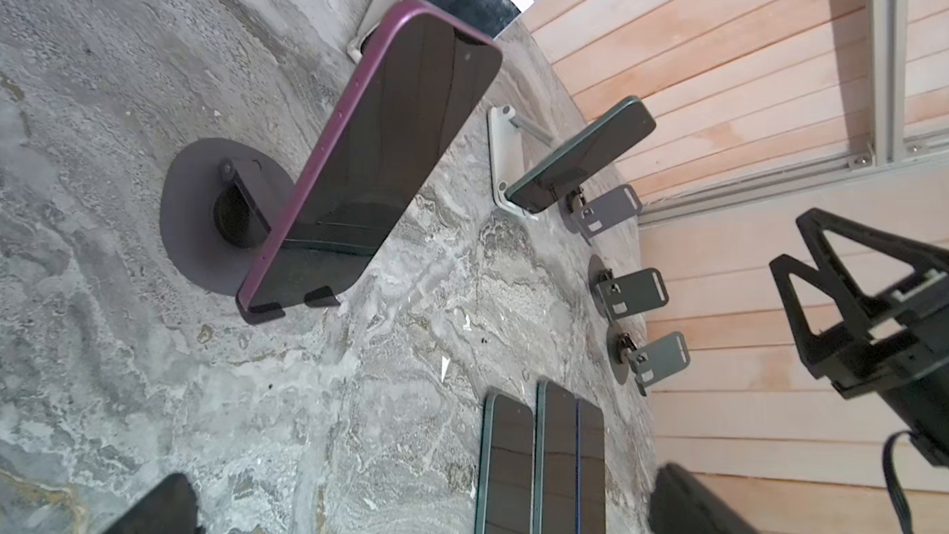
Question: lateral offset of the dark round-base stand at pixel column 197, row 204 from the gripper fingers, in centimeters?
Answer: Left by 11.6 cm.

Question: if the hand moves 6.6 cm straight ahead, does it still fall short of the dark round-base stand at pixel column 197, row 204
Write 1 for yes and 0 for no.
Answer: 1

